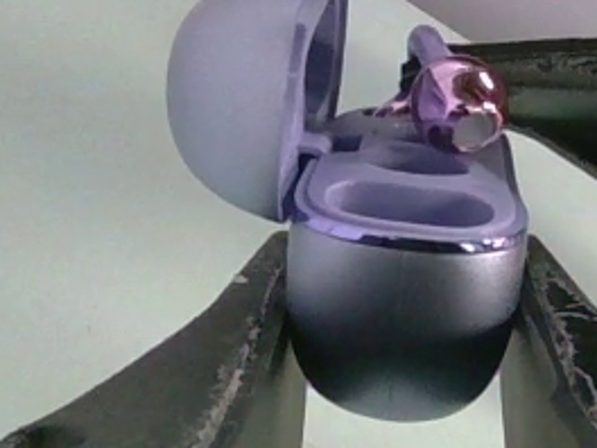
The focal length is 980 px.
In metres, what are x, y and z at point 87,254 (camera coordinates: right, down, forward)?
(-0.114, 0.015, 0.556)

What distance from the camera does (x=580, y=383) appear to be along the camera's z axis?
0.087 metres

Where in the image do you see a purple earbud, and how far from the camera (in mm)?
(457, 105), 130 mm

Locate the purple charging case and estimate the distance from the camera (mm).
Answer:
(408, 211), 114 mm

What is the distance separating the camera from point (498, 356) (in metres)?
0.095

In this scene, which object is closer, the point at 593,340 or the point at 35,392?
the point at 593,340

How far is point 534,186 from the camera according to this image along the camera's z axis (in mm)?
728

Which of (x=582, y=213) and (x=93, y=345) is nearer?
(x=93, y=345)

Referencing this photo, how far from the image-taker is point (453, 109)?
0.426 ft

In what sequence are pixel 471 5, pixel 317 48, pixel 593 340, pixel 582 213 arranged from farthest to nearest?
pixel 471 5, pixel 582 213, pixel 317 48, pixel 593 340

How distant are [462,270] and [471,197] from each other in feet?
0.036

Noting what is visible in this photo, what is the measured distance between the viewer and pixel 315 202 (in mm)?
117

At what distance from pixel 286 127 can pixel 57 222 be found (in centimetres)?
45.5

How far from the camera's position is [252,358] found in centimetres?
9.9

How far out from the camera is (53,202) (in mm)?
573

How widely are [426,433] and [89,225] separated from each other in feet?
1.673

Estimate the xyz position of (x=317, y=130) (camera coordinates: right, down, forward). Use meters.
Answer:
(0.003, -0.013, 0.133)

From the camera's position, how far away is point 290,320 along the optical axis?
0.391 feet

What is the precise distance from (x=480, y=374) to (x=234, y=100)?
57mm
